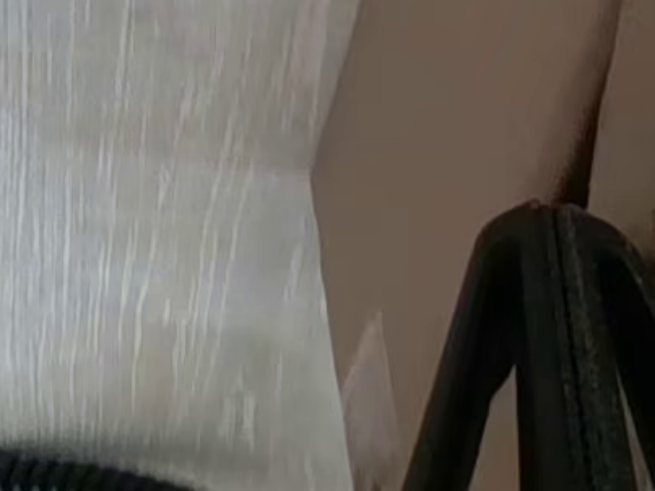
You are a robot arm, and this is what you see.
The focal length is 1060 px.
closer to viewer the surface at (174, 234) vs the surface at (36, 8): The surface at (36, 8)
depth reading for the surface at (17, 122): 28.6 cm
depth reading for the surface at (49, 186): 30.1 cm
